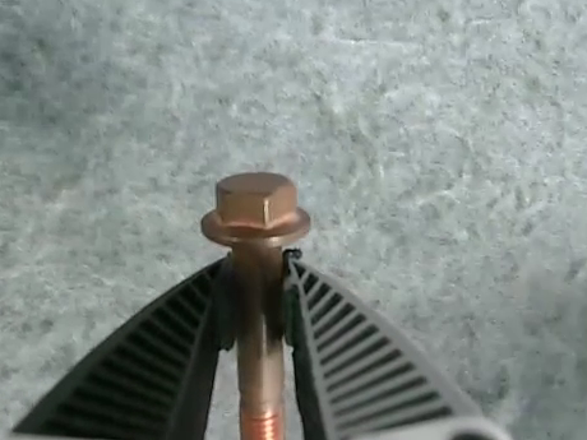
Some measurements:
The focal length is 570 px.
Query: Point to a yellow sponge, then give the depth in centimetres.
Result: not in this picture
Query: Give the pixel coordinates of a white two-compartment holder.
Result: not in view
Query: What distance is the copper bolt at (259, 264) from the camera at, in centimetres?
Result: 12.3 centimeters
